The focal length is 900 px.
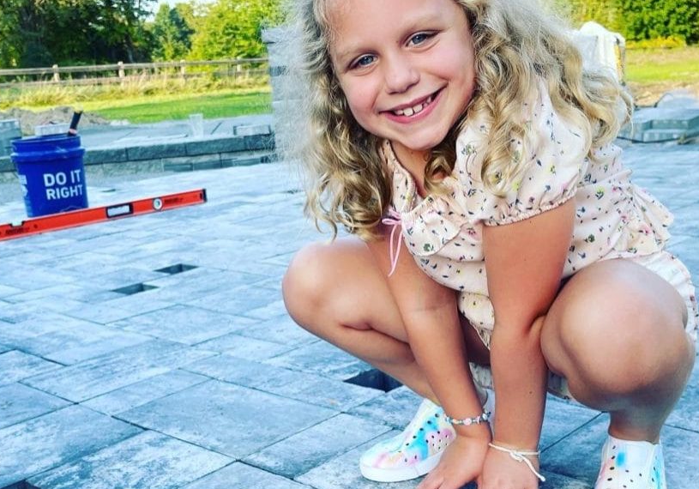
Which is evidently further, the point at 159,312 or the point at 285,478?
the point at 159,312

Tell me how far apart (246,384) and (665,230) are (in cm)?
129

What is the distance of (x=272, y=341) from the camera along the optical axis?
3060mm

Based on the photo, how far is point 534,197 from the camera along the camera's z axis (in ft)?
5.07

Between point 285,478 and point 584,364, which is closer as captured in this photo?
point 584,364

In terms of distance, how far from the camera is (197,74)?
25.2 m

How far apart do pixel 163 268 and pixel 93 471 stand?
2359 millimetres

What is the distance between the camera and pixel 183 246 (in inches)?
194

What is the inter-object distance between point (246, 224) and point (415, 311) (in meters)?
3.74

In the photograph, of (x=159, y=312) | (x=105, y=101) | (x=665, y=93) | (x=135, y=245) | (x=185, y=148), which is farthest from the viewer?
(x=105, y=101)

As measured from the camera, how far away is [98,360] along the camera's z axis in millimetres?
2989

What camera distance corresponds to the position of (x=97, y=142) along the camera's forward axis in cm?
1277

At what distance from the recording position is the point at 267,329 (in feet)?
10.5

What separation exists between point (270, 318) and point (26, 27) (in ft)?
122

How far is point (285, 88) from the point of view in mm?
2007

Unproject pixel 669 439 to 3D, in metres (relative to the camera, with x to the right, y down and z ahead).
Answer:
(0.72, 0.44, 2.03)

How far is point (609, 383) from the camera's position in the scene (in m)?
1.56

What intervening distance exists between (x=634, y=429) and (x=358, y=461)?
62 centimetres

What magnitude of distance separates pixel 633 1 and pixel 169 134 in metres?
17.7

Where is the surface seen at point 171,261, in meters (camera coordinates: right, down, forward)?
(-0.91, 0.09, 4.57)

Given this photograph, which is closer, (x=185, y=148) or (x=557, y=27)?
(x=557, y=27)

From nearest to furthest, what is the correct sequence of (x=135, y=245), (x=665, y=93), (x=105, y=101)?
(x=135, y=245), (x=665, y=93), (x=105, y=101)

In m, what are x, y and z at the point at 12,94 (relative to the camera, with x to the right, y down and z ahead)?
(-8.50, -3.78, 22.38)
